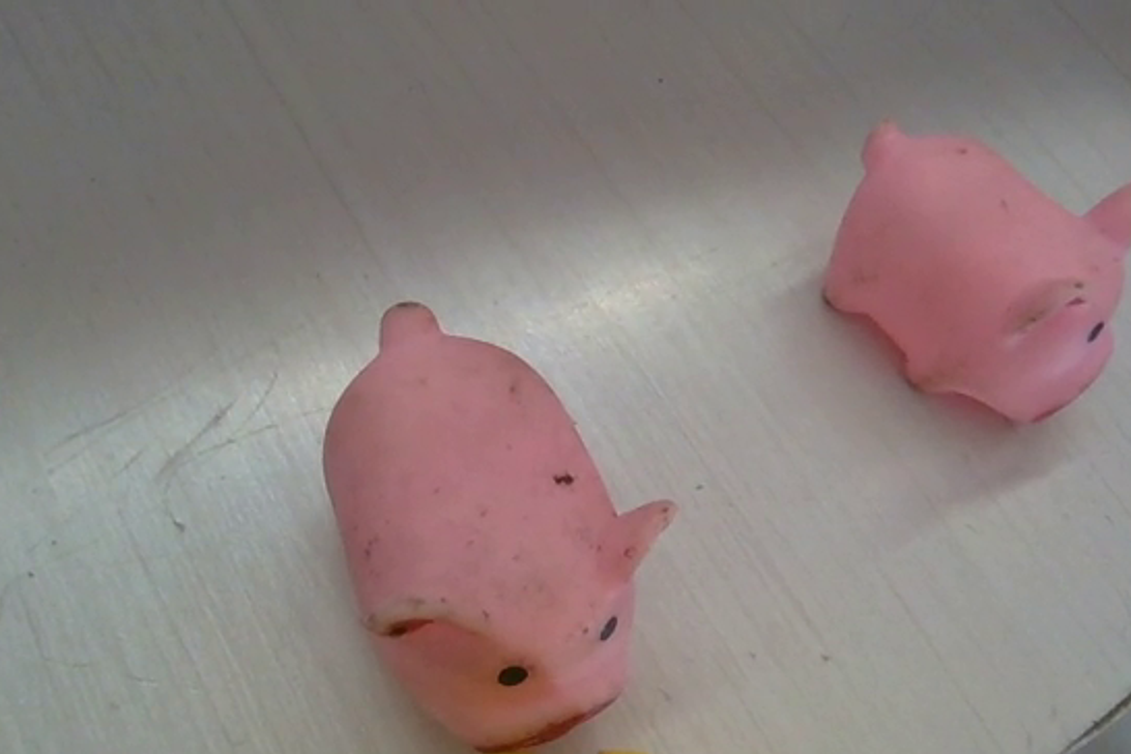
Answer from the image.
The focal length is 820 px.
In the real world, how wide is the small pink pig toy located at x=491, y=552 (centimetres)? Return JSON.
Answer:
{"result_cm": 3.0}
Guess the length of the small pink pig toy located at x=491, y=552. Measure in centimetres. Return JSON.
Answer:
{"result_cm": 4.3}
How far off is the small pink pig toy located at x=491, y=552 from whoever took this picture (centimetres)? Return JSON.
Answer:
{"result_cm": 7.9}
